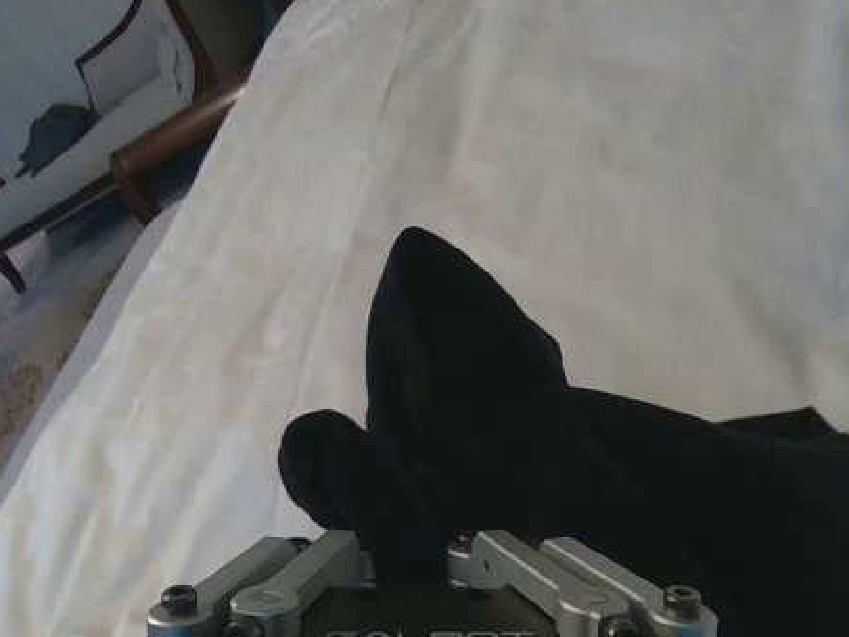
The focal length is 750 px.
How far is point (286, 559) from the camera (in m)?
0.164
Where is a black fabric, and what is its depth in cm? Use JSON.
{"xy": [54, 133], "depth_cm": 356.7}
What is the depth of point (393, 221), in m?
0.610
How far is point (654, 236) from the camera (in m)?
0.433
